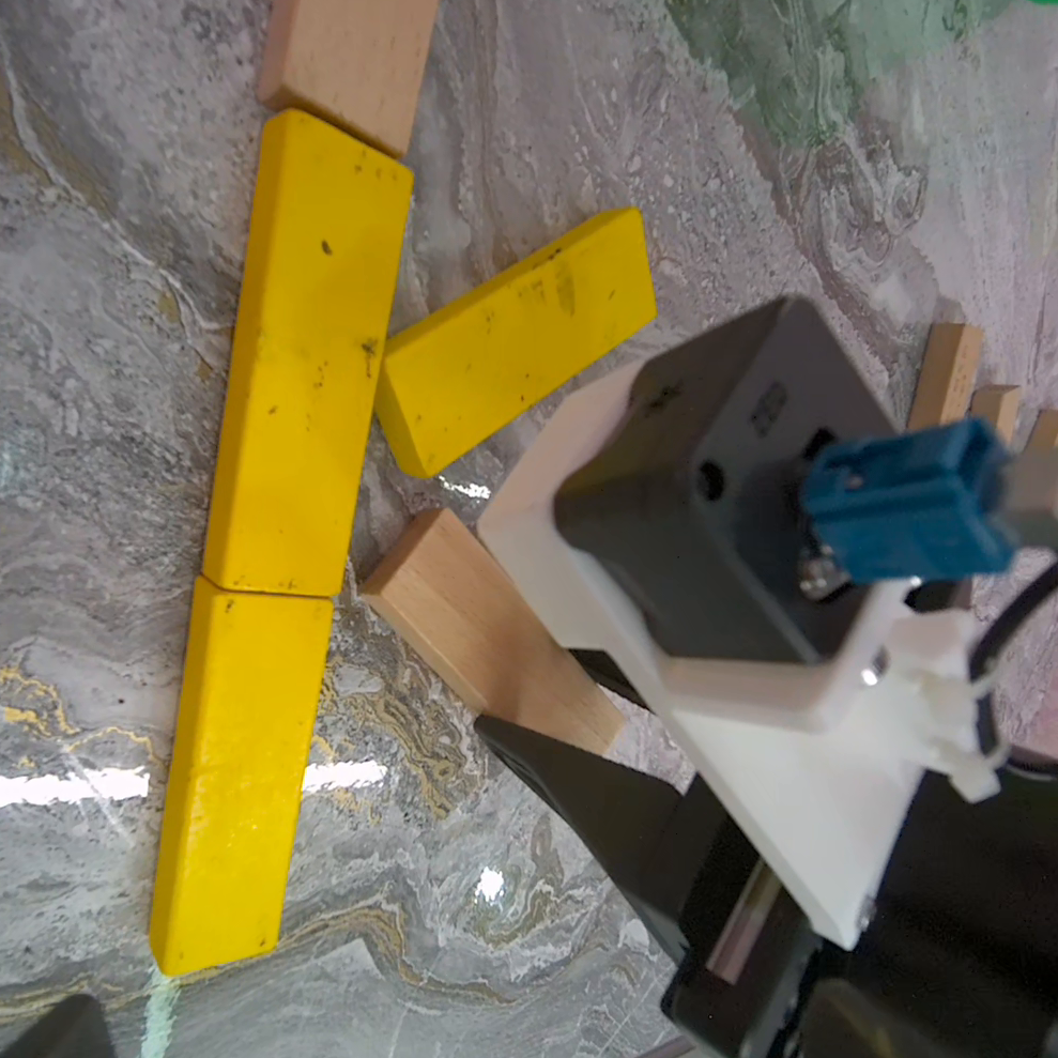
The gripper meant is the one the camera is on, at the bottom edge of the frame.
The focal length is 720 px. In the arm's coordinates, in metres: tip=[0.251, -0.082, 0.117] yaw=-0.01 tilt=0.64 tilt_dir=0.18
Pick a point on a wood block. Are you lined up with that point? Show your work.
Wood block: pixel (348, 49)
Going straight down, the gripper lands at: (221, 731)
Offset right in the image: about 0.041 m
Offset up in the image: about 0.129 m
Image right, in the arm's axes = (cos(yaw), sin(yaw)) = (cos(-0.01), sin(-0.01)) = (1.000, -0.010)
Image up, in the arm's axes = (-sin(yaw), cos(yaw)) = (0.010, 1.000)
Move = offset right * image right + offset up * image up = 0.041 * (1.000, -0.010) + 0.129 * (0.010, 1.000) = (0.042, 0.129) m
Target = tip + move = (0.251, -0.082) + (0.042, 0.129) = (0.293, 0.047) m
Distance to move = sqrt(0.042^2 + 0.129^2) = 0.136 m
Lined up (within 0.02 m)? 0.136 >= 0.02, so no
